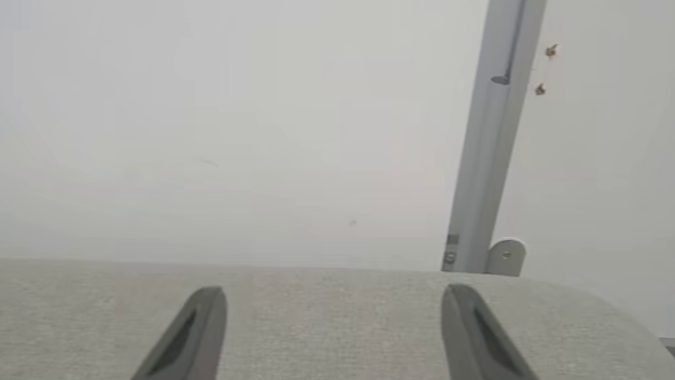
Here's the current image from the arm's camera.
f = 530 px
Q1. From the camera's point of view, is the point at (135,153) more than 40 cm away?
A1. yes

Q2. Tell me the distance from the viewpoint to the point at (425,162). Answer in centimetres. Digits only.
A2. 56.8

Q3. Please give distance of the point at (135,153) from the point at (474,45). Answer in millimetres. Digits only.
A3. 351

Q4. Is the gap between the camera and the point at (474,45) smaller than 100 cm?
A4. yes

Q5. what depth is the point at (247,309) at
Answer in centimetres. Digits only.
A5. 38.1

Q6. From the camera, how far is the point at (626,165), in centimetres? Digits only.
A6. 64.3

